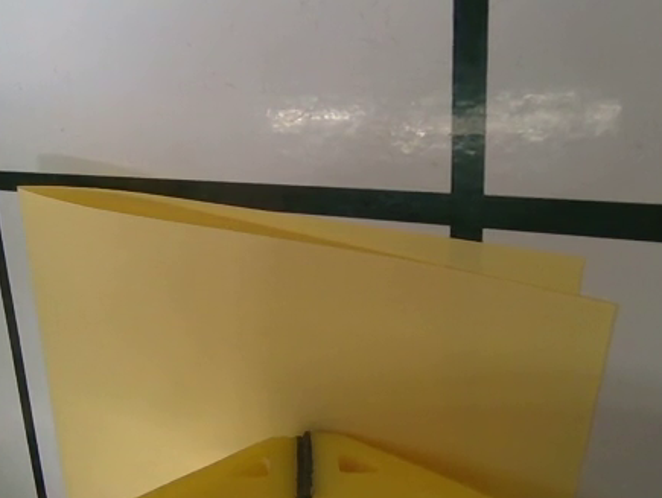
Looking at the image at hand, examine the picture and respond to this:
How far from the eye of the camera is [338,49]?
7.6cm

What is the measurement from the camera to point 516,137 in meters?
0.068

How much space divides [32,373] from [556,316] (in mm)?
110

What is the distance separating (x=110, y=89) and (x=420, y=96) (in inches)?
2.10

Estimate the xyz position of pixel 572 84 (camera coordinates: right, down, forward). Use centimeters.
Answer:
(2.5, -1.7, 6.4)

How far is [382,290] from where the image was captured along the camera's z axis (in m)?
0.079

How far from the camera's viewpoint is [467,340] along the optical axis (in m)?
0.076

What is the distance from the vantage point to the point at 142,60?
92mm

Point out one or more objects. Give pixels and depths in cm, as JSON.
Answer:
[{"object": "sheet", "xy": [309, 323], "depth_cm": 8.6}]

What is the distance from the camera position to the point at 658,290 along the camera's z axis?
0.213 feet

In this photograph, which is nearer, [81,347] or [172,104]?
[172,104]

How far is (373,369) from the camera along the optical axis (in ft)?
0.272

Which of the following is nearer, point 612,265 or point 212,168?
point 612,265

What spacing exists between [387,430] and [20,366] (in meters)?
0.089

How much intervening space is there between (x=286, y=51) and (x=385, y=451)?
0.186 feet

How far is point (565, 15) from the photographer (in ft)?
0.206

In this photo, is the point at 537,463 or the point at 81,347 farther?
the point at 81,347

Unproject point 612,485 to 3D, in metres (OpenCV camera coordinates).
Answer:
(0.033, 0.028, 0.072)
